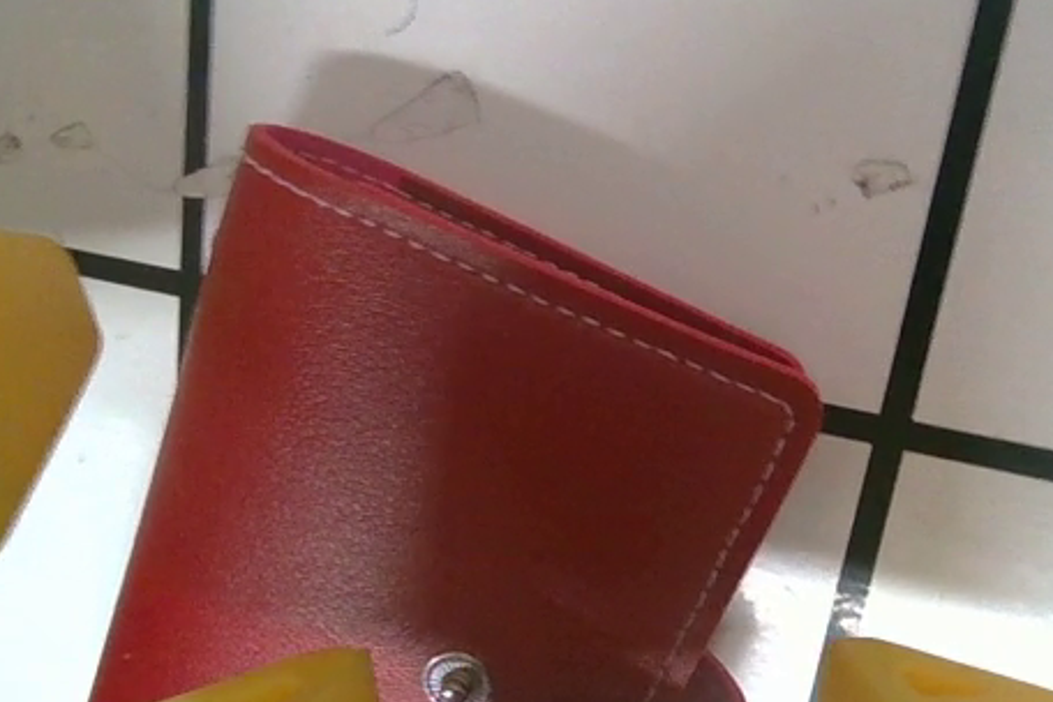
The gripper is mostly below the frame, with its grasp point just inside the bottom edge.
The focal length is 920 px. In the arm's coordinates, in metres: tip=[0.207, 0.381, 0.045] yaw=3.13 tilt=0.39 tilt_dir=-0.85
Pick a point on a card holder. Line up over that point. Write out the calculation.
Card holder: at (465, 490)
Spot straight below the gripper: (625, 636)
Gap right in the image ≈ -0.017 m
Gap up in the image ≈ 0.018 m
Image right, in the arm's axes = (cos(yaw), sin(yaw)) = (cos(3.13), sin(3.13)) = (-1.000, 0.012)
Image up, in the arm's axes = (-sin(yaw), cos(yaw)) = (-0.012, -1.000)
Move = gap right · image right + gap up · image up = -0.017 · (-1.000, 0.012) + 0.018 · (-0.012, -1.000) = (0.017, -0.018) m
New position = tip + move = (0.207, 0.381) + (0.017, -0.018) = (0.224, 0.363) m
Distance to move = √(0.017² + (-0.018)²) = 0.025 m
Lined up before moving (within 0.02 m)? 0.025 ≥ 0.02, so no
